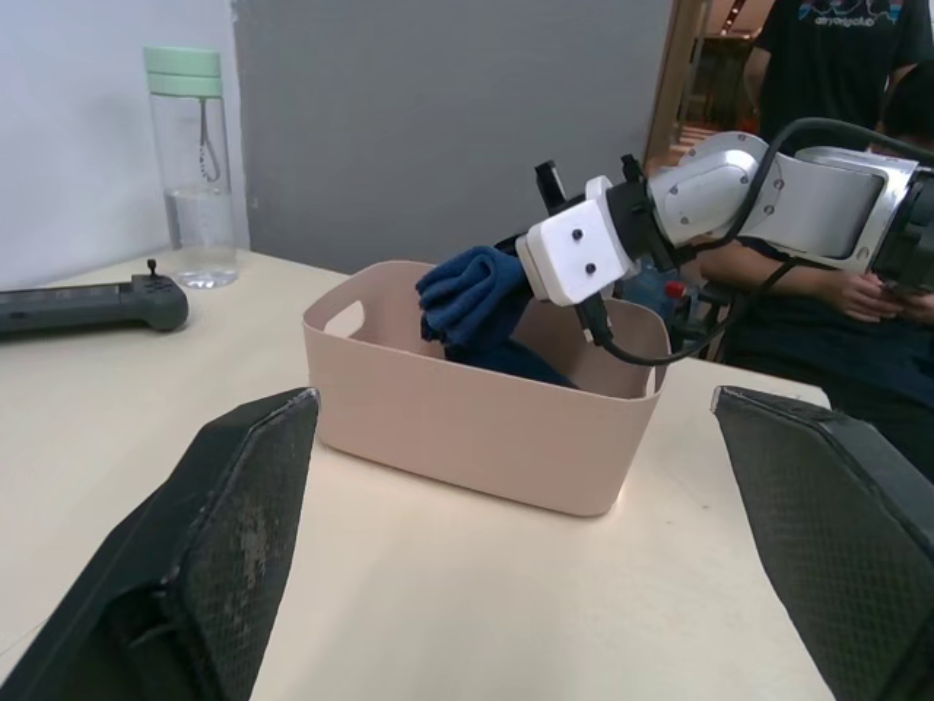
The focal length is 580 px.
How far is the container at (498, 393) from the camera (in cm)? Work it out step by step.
True span ≈ 20.9 cm
Endpoints: (306, 334), (641, 437)
Apparent span = √((641 - 306)² + (437 - 334)²) = 350 px
Distance from the camera = focal length · true span / apparent span = 580 · 20.9 / 350 = 34.6 cm
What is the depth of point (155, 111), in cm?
58.6
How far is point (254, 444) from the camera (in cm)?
7.2
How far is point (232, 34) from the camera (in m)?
0.764
